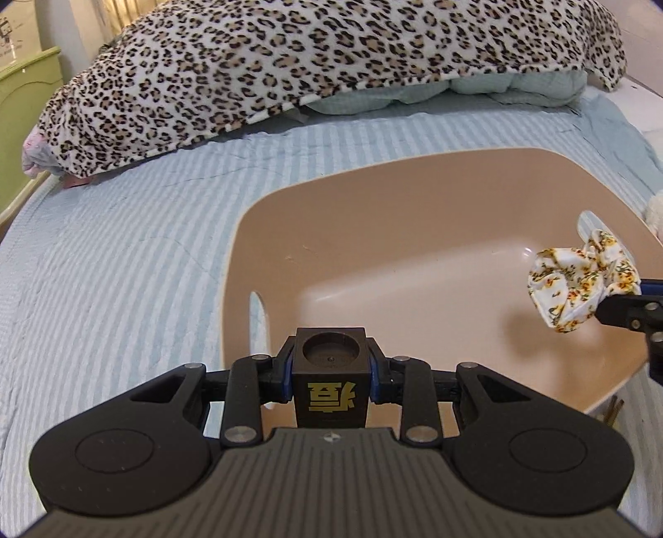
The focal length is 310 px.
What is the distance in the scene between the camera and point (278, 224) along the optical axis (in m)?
0.229

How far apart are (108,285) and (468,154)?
0.436 meters

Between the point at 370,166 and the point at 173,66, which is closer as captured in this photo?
the point at 370,166

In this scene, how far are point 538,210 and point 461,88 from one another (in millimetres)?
449

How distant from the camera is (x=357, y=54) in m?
0.431

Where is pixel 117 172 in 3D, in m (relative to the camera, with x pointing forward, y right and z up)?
(0.563, -0.498, 0.224)

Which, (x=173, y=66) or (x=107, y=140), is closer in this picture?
(x=173, y=66)

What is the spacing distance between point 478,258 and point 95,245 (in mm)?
541

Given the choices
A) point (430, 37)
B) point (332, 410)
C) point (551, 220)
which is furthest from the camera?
point (430, 37)

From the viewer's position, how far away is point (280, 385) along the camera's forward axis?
9.6 cm

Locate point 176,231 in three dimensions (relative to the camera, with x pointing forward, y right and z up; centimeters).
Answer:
(37.8, -21.1, 5.1)

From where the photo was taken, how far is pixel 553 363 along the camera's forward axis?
0.206 m

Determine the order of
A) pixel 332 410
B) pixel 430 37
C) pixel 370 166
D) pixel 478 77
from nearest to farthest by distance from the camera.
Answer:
pixel 332 410 < pixel 370 166 < pixel 430 37 < pixel 478 77

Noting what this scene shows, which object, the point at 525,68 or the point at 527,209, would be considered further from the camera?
the point at 525,68

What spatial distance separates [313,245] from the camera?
10.14 inches

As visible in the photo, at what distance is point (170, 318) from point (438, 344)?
25.9 centimetres

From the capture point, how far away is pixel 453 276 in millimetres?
285

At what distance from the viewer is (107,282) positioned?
0.333 metres

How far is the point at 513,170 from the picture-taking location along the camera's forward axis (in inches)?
9.34

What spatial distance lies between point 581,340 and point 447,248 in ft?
0.537

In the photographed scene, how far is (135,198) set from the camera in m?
0.465

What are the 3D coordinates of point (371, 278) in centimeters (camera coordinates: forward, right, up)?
(28.9, 3.6, -0.9)

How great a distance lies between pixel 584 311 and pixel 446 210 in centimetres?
15.6
